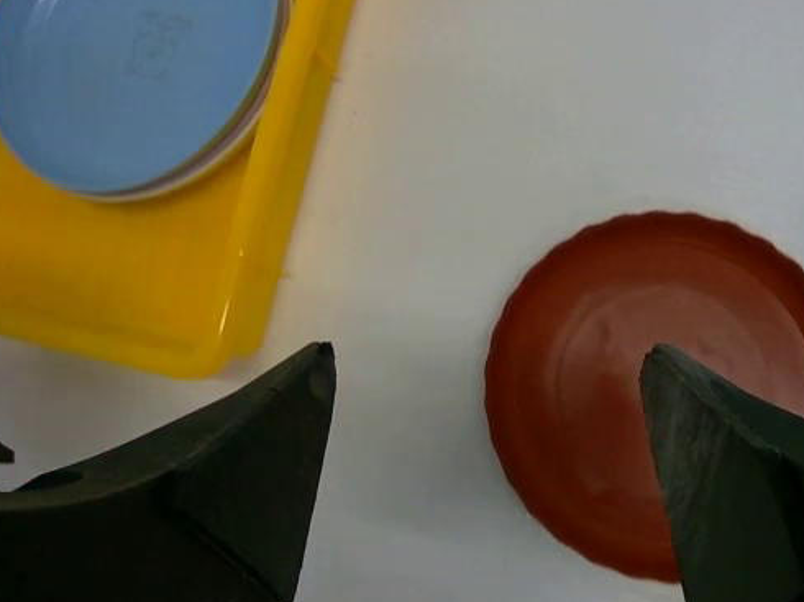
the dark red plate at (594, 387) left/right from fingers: 5.1 centimetres to the right
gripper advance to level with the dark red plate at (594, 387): 8.4 centimetres
